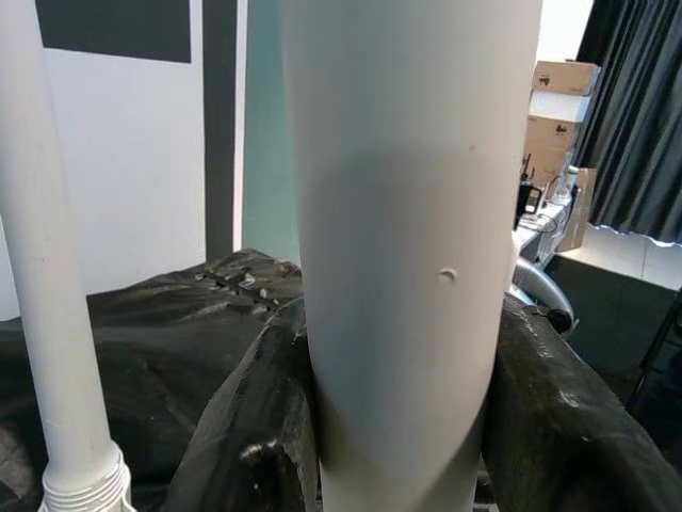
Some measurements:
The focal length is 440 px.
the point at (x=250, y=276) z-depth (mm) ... 777
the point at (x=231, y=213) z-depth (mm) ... 847
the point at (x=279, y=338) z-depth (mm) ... 71
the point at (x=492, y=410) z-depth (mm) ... 69
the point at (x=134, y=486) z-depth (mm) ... 348
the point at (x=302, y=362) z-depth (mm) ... 68
